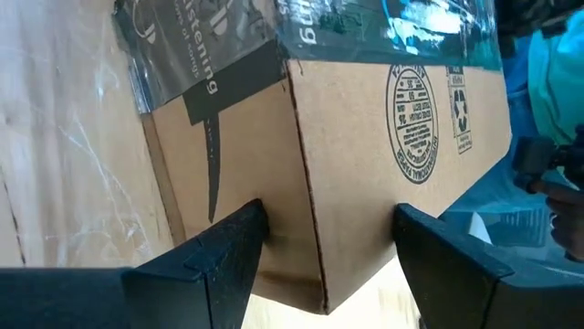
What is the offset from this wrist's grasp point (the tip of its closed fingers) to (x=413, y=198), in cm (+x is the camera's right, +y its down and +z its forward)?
(3.7, -0.7, 0.7)

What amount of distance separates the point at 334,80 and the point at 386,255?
2.38 inches

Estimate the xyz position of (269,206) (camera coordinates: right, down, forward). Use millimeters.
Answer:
(-8, 12, 92)

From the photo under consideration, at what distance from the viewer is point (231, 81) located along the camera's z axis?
3.60 inches

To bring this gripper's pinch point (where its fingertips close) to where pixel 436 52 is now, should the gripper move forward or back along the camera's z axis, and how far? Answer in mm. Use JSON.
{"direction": "forward", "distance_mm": 34}

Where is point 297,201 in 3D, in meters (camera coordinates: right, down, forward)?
(0.001, 0.010, 0.083)

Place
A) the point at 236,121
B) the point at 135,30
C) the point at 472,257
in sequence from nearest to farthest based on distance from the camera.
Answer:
the point at 472,257 → the point at 236,121 → the point at 135,30

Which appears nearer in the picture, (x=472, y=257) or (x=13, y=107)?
(x=472, y=257)

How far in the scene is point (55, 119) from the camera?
108 millimetres

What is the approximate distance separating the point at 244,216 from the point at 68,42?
0.324 ft

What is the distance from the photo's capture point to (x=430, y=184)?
0.128 m

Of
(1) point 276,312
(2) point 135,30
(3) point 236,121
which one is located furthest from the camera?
(1) point 276,312

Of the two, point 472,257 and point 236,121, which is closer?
point 472,257

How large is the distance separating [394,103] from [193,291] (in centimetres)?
9.2

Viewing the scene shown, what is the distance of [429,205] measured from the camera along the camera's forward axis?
4.96 inches

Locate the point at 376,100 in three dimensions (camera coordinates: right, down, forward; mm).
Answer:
(29, -23, 103)

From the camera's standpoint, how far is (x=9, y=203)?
98 mm

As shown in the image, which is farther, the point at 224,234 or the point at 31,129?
the point at 31,129

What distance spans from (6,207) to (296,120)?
10.1 cm

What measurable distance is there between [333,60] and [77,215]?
10.9 centimetres

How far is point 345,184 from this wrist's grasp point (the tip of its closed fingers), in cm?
2.5

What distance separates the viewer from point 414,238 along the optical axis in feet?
0.281

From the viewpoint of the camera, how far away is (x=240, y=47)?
0.086 metres

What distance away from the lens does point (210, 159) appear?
0.353 ft

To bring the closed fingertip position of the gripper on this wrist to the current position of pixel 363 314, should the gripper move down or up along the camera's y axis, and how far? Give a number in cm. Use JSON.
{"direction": "down", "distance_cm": 10.5}

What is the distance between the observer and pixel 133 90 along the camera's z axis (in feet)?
0.425

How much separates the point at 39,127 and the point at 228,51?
0.076m
